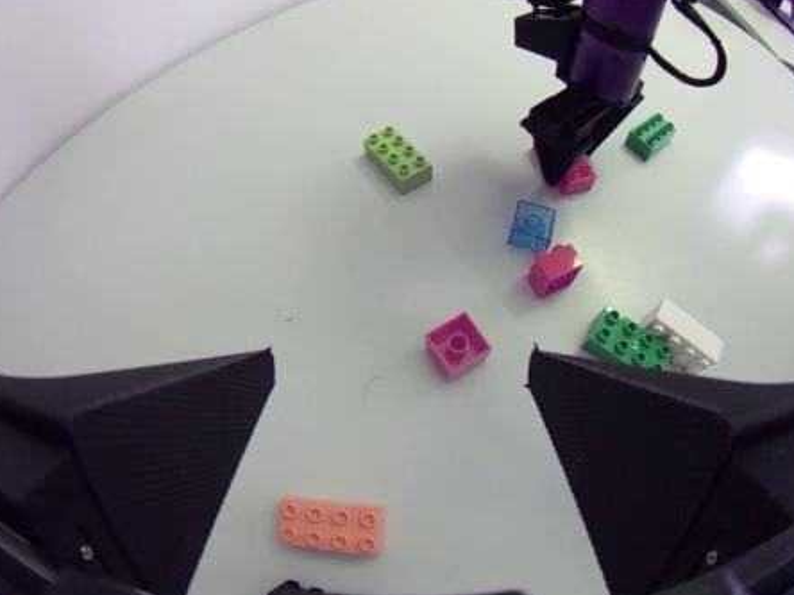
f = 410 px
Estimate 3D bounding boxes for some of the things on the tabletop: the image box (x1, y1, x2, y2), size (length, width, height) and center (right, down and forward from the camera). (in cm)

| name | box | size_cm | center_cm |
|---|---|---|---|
| pink toy brick | [426, 313, 490, 379] | [3.6, 3.4, 2.4] | [3.9, 3.4, 26.5] |
| pink toy brick | [528, 245, 583, 298] | [3.3, 2.3, 3.1] | [11.2, -1.4, 27.8] |
| green toy brick | [363, 127, 433, 193] | [6.4, 3.4, 2.2] | [-0.1, -11.6, 33.8] |

